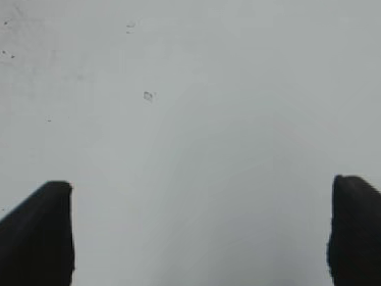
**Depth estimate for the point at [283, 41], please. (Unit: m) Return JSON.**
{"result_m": 0.461}

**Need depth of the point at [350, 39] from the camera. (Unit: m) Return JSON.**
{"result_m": 0.466}

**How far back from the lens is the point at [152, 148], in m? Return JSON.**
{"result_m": 0.393}

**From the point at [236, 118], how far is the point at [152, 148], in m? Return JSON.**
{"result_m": 0.074}

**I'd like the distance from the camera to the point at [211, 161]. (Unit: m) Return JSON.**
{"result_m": 0.389}

